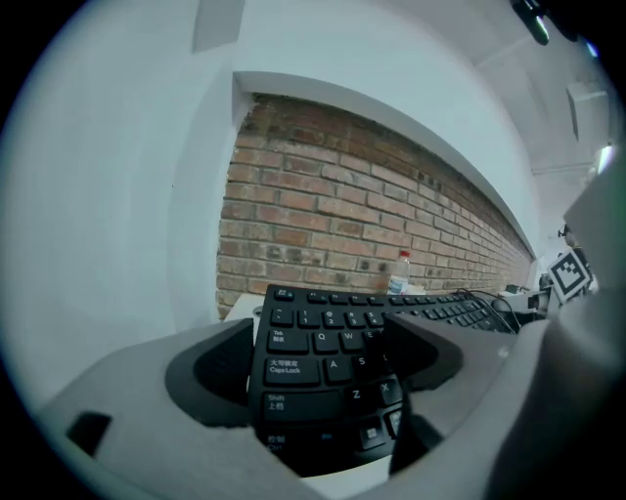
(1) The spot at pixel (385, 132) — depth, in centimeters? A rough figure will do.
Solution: 47
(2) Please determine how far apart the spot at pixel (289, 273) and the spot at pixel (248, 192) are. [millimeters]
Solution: 287
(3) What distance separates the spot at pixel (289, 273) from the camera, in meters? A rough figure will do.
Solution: 0.47
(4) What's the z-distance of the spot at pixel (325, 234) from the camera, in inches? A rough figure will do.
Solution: 19
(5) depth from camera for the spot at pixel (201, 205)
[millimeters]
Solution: 318
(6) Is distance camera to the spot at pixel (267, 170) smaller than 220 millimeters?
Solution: no
